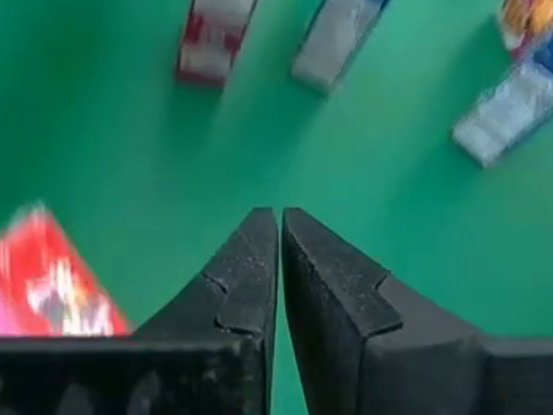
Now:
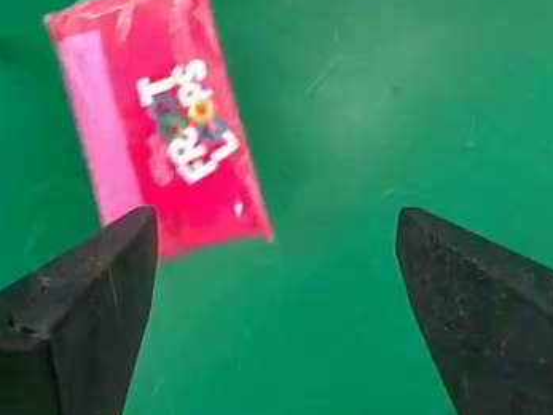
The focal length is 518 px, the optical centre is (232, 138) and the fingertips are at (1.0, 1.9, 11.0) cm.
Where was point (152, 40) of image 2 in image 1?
[27, 260]
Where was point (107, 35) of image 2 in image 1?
out of view
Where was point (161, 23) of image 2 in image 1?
[31, 248]
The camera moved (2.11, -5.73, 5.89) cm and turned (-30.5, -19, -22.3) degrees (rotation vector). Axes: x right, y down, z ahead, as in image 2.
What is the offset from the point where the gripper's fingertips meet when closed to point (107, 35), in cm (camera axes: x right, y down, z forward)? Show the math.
Same point in image 1: out of view, so can't triangulate
Depth ≈ 12.6 cm
Right of the camera = (x - centre x) · depth / focal length = (107 - 232) · 12.6 / 518 = -3.0 cm
Down from the camera = (y - centre y) · depth / focal length = (35 - 138) · 12.6 / 518 = -2.5 cm
Offset = (right, down, depth) - fingertips = (-3.0, -2.5, 12.6) - (1.0, 1.9, 11.0) = (-4.0, -4.4, 1.6) cm
Would closing now pinch that exact spot? no
